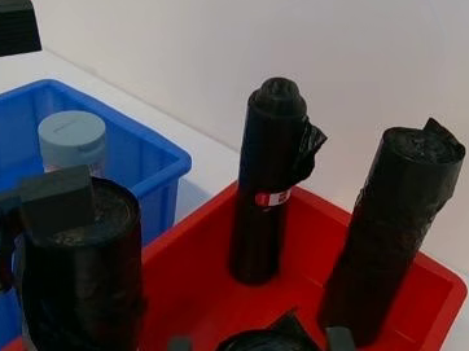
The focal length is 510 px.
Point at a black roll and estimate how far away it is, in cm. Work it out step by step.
Pixel: (415, 169)
Endpoints: (352, 215), (421, 242)
Apparent size = √((421 - 352)² + (242 - 215)²) = 74 px
Physical size ≈ 4.3 cm
Depth = focal length · physical size / apparent size = 510 · 4.3 / 74 = 29.6 cm
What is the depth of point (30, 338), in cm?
19.3
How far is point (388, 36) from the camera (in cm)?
38.7
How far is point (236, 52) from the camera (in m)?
0.478
